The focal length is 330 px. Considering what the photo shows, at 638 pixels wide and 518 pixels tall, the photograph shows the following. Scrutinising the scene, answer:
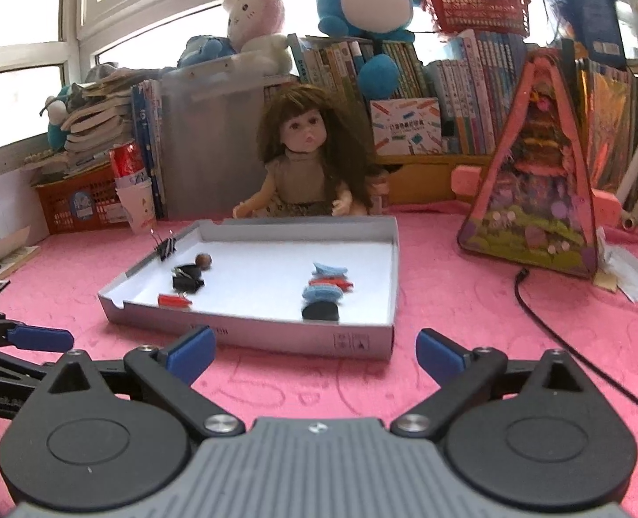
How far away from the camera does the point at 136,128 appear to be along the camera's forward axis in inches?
22.24

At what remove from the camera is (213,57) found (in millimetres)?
539

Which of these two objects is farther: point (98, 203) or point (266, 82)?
point (98, 203)

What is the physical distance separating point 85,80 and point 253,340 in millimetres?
830

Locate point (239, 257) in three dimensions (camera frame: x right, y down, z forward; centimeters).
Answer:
(-10.6, -0.2, 43.2)

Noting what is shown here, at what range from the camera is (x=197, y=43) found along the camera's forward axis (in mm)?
567

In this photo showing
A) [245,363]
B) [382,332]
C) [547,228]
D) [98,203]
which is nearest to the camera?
[382,332]

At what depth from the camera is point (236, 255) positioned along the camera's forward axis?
43.7 cm

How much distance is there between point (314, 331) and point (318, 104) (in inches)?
13.04

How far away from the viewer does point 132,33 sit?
659 mm

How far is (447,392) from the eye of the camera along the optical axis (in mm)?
67

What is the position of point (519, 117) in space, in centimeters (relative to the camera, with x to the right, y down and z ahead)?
(21.2, -14.9, 27.8)

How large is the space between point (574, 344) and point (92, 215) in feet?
2.942

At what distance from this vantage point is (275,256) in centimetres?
42.5

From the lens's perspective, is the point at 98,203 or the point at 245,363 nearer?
the point at 245,363

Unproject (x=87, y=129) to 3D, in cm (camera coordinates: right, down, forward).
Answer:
(-51.0, -28.2, 55.1)

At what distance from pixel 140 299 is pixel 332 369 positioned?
24.2 cm

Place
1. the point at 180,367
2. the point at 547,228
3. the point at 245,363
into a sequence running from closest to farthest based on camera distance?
the point at 180,367 → the point at 245,363 → the point at 547,228

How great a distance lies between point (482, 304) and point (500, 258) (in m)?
0.105

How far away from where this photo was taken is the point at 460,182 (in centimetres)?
39.2

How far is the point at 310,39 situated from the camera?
515mm

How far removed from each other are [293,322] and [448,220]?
1.149 ft

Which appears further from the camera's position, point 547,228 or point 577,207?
point 547,228
